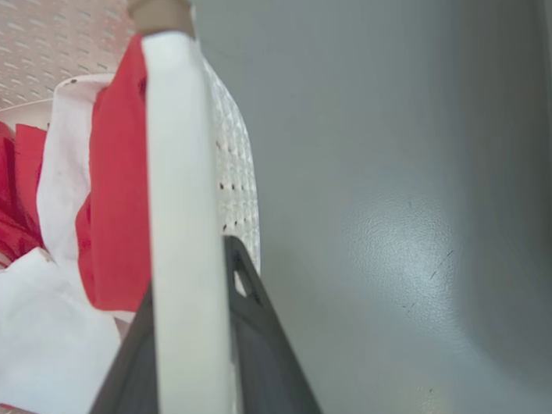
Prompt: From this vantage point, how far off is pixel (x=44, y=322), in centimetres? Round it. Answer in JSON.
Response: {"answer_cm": 17}

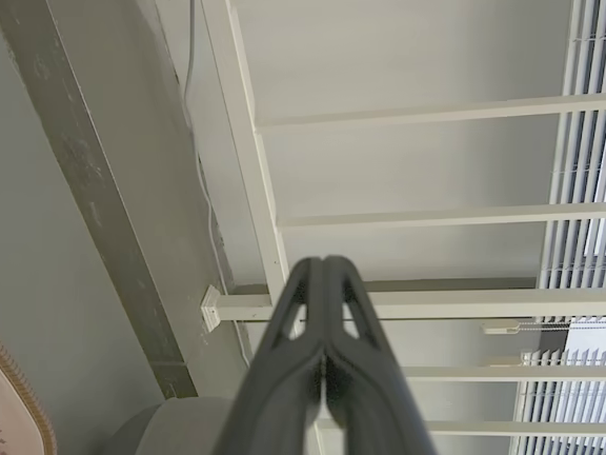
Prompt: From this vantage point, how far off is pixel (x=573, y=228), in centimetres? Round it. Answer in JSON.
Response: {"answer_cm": 94}

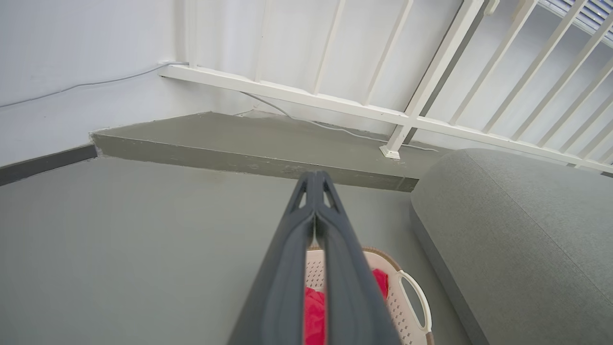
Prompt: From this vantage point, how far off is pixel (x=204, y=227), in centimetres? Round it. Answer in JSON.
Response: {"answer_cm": 58}

